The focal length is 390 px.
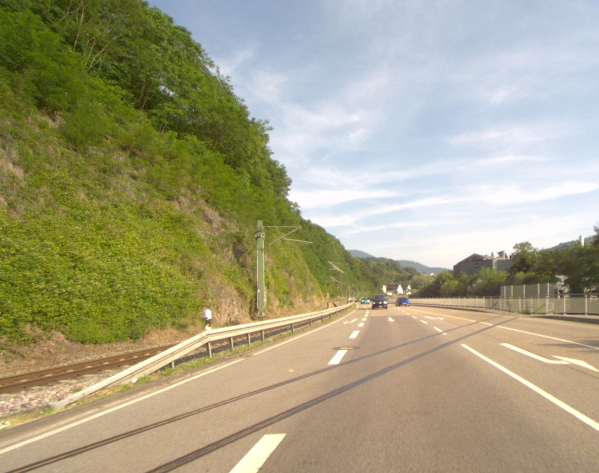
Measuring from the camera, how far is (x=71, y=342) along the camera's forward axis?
15.8m

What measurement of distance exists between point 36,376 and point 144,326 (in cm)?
804

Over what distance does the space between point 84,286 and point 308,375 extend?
40.4ft

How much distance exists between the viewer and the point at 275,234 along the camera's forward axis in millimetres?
55778

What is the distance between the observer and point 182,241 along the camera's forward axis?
2822 centimetres

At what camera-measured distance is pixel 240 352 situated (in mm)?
12665

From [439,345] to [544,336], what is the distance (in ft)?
12.6

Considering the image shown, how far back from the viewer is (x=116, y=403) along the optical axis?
724 cm

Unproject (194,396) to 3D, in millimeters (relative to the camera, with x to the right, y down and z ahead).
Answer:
(-1836, 2974, 7643)

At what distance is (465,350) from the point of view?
1012 cm

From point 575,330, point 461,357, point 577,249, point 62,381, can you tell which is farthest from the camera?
point 577,249

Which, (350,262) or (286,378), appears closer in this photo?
(286,378)

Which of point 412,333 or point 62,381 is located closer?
point 62,381

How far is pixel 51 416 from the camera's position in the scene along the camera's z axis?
693 cm

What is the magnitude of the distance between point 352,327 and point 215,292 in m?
10.00

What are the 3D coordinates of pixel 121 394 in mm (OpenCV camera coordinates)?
(-3135, 2954, 8002)

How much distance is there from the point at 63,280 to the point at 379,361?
1301 centimetres

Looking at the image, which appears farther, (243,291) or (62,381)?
(243,291)

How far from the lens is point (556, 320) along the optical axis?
56.4 feet

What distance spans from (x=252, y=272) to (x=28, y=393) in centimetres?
2537

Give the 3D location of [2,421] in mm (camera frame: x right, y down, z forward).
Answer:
(-4574, 3039, 7378)

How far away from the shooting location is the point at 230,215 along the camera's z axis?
37.0 metres

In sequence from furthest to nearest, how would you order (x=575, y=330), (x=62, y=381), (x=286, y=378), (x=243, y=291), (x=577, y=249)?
(x=577, y=249), (x=243, y=291), (x=575, y=330), (x=62, y=381), (x=286, y=378)
